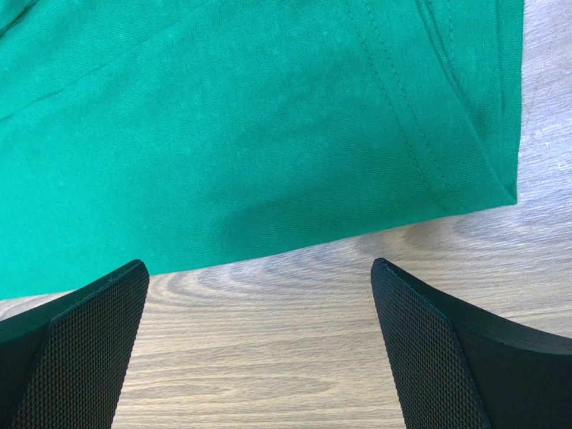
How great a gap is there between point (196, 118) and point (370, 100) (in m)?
0.075

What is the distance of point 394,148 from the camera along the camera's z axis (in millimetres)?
156

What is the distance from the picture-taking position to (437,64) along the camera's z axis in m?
0.141

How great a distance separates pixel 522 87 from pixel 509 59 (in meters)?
0.011

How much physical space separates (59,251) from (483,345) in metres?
0.230

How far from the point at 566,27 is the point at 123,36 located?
16.6cm

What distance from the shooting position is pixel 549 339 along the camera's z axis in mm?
74

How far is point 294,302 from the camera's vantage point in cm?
19.8

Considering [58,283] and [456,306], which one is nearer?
[456,306]

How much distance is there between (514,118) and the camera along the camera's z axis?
0.142 m

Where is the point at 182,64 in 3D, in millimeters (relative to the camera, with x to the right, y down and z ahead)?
(-44, -64, 163)

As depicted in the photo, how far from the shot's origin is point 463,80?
14.1cm

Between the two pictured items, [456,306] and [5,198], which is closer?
[456,306]

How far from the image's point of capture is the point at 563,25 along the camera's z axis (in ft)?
0.423

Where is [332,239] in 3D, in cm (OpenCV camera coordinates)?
(2.1, 1.1, 17.9)

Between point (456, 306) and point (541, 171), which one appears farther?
point (541, 171)

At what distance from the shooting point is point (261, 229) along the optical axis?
0.610ft
